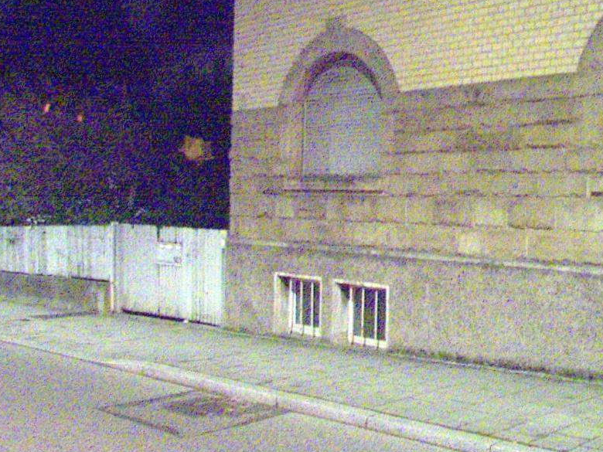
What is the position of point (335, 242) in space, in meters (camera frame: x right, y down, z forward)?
(0.42, 0.21, 9.53)

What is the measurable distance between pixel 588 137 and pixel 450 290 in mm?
2186

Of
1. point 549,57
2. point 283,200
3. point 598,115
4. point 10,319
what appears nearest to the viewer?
point 598,115

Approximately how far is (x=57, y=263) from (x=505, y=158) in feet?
35.7

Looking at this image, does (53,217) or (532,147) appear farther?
(53,217)

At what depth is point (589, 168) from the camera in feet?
22.0

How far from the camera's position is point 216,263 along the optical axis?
11780 millimetres

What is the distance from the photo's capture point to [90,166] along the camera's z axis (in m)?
19.4

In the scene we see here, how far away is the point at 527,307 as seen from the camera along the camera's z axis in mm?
7167

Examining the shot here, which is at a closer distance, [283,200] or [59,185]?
[283,200]

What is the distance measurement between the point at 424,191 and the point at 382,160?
739 mm

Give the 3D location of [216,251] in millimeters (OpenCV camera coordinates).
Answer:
(-1204, 366, 11799)

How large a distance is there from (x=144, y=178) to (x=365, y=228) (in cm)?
1100

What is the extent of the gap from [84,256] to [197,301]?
3.75 metres

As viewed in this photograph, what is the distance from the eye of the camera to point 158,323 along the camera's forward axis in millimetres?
12745

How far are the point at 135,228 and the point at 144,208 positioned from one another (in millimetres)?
5901

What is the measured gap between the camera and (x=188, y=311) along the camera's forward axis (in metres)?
12.4

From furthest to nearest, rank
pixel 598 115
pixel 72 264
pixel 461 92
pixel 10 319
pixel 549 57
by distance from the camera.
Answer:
pixel 72 264 > pixel 10 319 > pixel 461 92 > pixel 549 57 > pixel 598 115

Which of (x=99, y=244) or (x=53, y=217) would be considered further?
(x=53, y=217)

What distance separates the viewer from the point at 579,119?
6784mm

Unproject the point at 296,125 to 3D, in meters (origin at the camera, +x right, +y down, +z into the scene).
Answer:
(-0.04, -1.29, 10.32)

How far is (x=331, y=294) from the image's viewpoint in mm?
9515

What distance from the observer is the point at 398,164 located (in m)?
8.68
